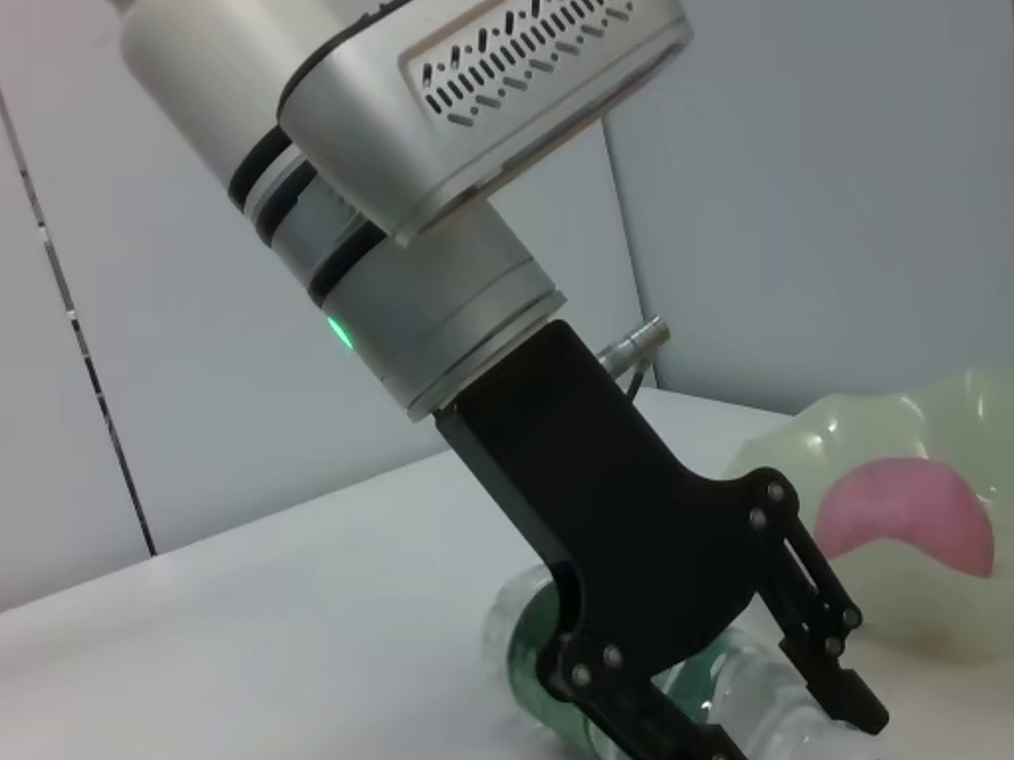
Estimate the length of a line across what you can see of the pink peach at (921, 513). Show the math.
Actual size ≈ 6.7 cm
Endpoints: (821, 502), (991, 522)
Apparent size = √((991 - 821)² + (522 - 502)²) = 171 px
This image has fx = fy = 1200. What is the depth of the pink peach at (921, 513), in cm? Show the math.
Distance from the camera = focal length × actual size / apparent size = 1200 × 6.7 / 171 = 47.0 cm
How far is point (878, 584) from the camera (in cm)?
44.8
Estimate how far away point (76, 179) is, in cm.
76.8
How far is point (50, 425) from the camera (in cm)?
78.5
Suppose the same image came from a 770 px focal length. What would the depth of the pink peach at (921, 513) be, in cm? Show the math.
Distance from the camera = focal length × actual size / apparent size = 770 × 6.7 / 171 = 30.2 cm
